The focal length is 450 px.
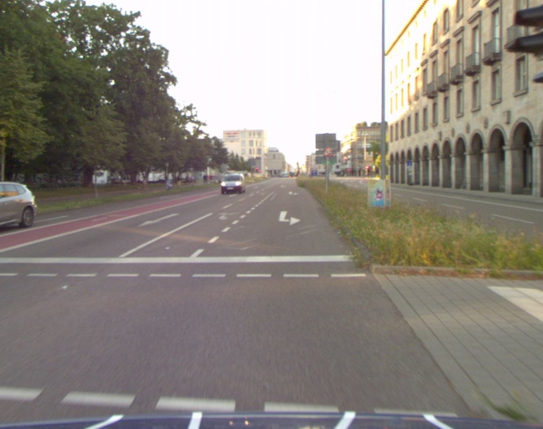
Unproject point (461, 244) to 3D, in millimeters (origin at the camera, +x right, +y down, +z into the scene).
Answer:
(2915, 457, 7877)

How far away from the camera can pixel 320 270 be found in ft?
25.5

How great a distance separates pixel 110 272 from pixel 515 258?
6.42 metres

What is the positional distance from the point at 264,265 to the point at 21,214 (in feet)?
32.5

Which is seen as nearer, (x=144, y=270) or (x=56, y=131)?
(x=144, y=270)

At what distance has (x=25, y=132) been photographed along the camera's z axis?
726 inches

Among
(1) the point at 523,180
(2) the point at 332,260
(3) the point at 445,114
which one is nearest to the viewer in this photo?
(2) the point at 332,260

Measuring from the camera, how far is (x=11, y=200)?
13345mm

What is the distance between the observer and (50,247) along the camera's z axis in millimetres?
10768

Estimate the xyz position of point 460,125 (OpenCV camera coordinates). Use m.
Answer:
(15.78, -7.83, 42.19)

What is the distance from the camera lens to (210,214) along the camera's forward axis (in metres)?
19.2

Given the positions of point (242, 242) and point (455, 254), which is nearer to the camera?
point (455, 254)

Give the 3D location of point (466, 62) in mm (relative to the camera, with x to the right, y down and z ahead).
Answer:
(15721, -12848, 40299)

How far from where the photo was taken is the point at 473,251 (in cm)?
774

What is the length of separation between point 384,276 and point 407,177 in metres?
57.7

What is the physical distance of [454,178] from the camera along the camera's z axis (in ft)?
145

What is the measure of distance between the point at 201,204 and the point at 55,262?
56.7ft

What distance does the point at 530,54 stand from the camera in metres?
4.67

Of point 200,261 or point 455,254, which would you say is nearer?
point 455,254

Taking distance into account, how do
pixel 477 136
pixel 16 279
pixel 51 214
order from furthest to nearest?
pixel 477 136, pixel 51 214, pixel 16 279

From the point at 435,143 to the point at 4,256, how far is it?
47.1m

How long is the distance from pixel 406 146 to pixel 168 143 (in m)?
31.7

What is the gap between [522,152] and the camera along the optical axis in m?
32.6
